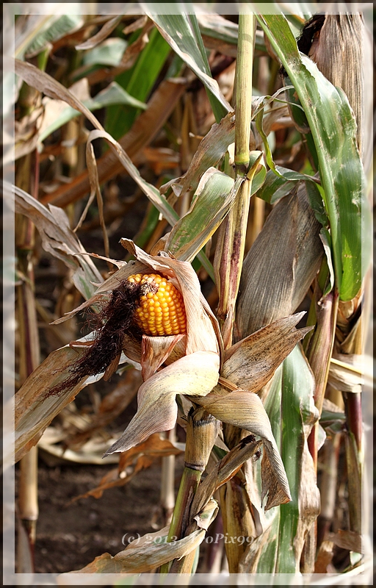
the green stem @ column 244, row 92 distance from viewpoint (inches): 22
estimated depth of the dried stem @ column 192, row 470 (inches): 23
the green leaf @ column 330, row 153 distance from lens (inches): 25
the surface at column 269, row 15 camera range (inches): 23
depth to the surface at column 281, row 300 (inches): 25
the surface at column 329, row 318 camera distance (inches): 26
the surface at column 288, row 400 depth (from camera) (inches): 26
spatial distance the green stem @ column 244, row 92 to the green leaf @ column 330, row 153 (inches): 4
